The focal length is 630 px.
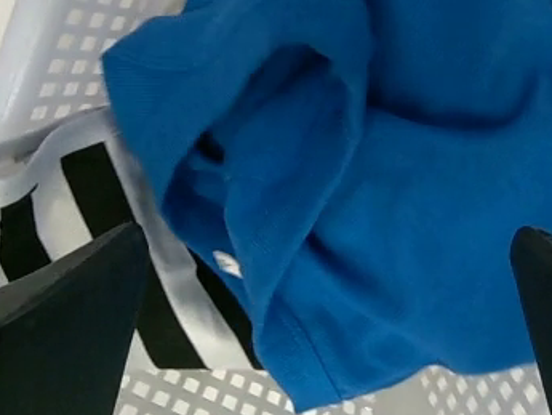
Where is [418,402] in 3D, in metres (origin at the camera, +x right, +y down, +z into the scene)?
(0.079, 0.107, 0.344)

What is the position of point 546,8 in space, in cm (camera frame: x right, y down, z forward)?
(9.3, -6.8, 20.2)

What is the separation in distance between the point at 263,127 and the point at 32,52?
3.52 inches

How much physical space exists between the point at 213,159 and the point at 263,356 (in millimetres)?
90

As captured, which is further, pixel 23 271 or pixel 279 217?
pixel 23 271

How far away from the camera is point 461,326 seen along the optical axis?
9.56 inches

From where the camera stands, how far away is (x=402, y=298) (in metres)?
0.242

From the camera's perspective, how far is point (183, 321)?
0.956ft

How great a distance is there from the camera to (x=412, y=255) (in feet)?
0.751

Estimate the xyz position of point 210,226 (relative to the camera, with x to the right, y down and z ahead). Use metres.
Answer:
(-0.027, 0.008, 0.271)

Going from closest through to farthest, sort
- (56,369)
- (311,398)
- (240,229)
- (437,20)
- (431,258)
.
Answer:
(56,369) < (437,20) < (431,258) < (240,229) < (311,398)

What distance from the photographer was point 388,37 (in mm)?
198

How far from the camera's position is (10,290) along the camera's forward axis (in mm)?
106

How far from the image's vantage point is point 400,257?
23.1 cm

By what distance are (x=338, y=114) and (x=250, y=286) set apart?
8.3 cm

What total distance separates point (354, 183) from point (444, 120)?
4.0 centimetres

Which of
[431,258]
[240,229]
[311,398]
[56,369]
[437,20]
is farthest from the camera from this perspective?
[311,398]

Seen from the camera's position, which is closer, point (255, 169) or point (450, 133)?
point (450, 133)

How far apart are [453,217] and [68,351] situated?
14.6cm

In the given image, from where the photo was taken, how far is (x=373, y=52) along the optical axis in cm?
20.1

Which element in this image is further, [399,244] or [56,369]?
[399,244]

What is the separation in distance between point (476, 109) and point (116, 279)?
12.7 centimetres

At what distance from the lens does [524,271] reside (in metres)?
0.139
